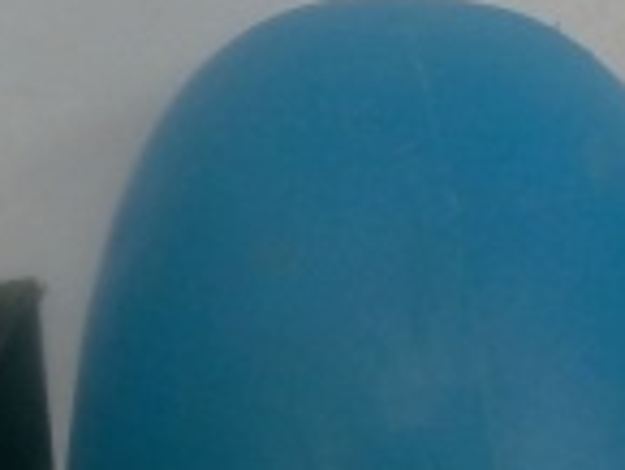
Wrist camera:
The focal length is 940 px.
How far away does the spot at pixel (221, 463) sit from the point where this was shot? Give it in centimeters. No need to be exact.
7cm
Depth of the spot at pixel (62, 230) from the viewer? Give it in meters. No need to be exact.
0.22m
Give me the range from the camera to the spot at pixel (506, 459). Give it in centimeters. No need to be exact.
7cm
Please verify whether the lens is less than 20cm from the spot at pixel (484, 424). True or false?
True
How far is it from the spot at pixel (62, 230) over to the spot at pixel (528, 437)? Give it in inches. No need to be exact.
6in
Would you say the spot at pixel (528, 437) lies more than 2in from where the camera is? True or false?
True
